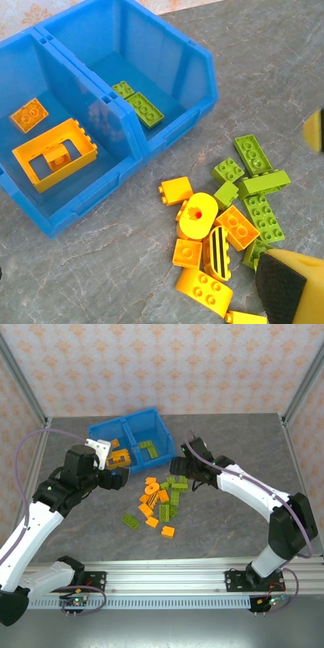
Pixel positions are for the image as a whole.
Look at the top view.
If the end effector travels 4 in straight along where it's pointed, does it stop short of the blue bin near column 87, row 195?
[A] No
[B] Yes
B
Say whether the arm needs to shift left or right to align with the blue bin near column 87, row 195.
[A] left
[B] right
A
